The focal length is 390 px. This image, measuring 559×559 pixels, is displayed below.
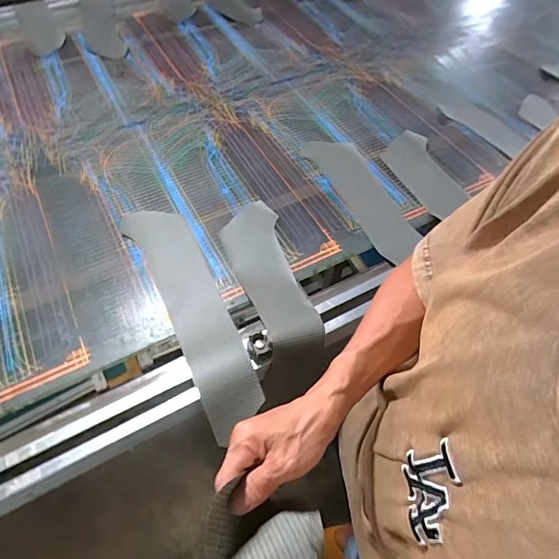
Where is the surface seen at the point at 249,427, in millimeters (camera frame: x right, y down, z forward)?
(-26, 127, 338)

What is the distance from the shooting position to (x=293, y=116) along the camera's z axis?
0.895 m

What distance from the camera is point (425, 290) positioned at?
15.67 inches

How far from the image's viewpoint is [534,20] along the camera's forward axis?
1.113 meters

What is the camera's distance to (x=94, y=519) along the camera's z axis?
103.0 cm

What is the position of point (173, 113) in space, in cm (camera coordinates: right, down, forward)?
(-24.3, -38.1, 89.6)

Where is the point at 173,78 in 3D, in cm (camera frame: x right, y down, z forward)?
(-26.8, -50.7, 98.5)

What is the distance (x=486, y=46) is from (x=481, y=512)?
1.161m

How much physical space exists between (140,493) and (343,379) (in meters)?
0.999

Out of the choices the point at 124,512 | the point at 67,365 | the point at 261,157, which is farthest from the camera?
the point at 124,512

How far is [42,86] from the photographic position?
0.952 metres

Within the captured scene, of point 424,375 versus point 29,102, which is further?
point 29,102

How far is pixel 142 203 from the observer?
2.449 ft

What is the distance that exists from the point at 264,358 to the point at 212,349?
8.2 centimetres

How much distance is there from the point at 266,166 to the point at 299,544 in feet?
2.191

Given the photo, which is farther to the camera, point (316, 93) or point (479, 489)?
point (316, 93)

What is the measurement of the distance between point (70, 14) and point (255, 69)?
614 millimetres

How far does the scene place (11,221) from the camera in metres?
0.706

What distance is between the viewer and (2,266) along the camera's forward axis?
2.151 ft

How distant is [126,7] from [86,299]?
1015 mm

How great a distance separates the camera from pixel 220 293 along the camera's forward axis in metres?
0.645

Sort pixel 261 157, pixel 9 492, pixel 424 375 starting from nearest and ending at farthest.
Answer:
1. pixel 424 375
2. pixel 9 492
3. pixel 261 157

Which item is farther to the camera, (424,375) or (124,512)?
(124,512)
